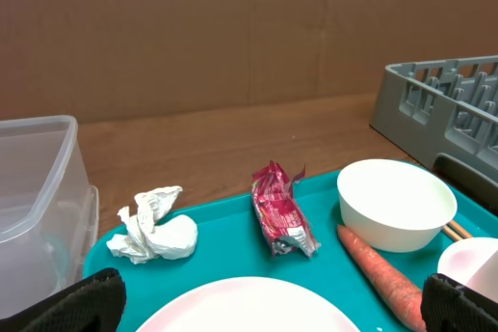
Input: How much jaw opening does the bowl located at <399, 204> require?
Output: 114 millimetres
